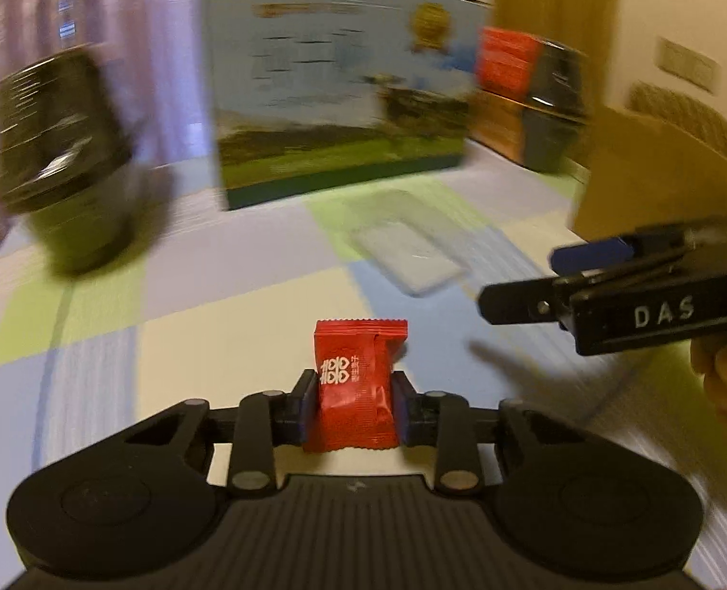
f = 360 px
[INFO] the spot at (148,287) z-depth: 22 cm
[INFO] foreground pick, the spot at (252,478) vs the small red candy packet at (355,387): the spot at (252,478)
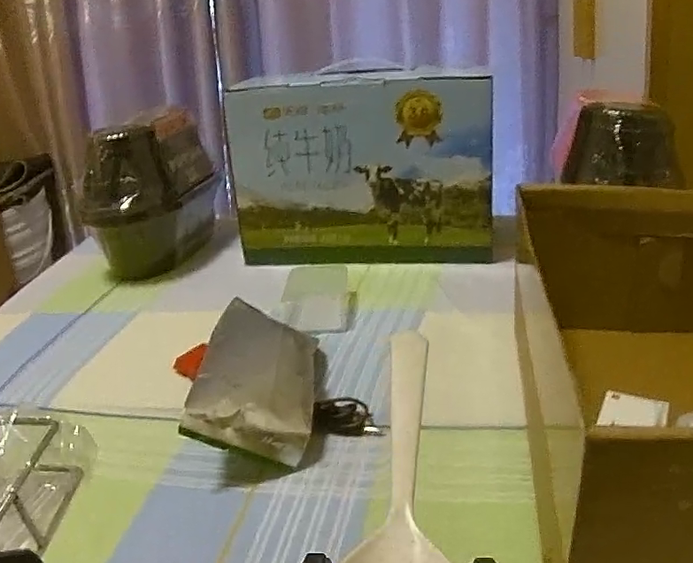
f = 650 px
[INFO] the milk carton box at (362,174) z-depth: 67 cm
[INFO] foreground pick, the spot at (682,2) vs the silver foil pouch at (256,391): the silver foil pouch at (256,391)
